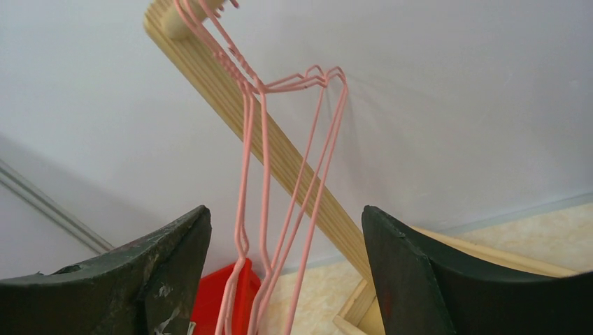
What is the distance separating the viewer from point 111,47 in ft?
1.692

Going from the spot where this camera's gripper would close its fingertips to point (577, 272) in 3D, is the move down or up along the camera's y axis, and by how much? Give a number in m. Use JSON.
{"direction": "down", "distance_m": 0.119}

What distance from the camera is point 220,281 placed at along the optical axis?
793 mm

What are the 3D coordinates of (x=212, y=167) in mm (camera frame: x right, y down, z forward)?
(-179, -4, 645)

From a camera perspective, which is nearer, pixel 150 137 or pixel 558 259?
pixel 558 259

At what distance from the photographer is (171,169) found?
664 millimetres

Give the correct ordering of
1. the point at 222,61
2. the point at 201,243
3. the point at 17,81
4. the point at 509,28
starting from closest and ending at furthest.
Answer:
the point at 201,243 → the point at 222,61 → the point at 509,28 → the point at 17,81

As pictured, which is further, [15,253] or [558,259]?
[15,253]

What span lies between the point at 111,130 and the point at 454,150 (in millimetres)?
672

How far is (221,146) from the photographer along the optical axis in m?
0.609

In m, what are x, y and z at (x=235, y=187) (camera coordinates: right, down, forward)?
(-0.136, 0.039, 0.669)

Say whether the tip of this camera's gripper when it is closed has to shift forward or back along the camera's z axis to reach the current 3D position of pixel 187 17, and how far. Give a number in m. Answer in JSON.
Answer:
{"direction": "forward", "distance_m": 0.132}

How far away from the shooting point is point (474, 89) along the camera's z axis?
47.2cm

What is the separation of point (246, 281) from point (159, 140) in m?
0.368

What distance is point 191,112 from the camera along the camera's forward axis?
572mm

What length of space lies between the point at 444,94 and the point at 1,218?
3.201 feet

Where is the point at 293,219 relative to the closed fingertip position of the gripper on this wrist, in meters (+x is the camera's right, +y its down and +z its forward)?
(-0.004, 0.093, 0.539)

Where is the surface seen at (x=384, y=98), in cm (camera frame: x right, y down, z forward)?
(14.6, -12.0, 50.4)

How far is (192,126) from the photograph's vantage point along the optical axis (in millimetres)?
590

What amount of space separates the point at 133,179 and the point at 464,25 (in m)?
0.710

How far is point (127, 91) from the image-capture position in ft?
1.841

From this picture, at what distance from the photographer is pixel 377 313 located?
54.7 centimetres

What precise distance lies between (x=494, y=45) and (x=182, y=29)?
0.424m

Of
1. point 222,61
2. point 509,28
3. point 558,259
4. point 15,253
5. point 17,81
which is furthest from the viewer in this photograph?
point 15,253

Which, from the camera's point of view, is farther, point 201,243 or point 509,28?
point 509,28

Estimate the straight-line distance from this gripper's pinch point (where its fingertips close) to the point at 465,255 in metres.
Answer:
0.082

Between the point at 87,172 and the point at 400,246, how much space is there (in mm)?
798
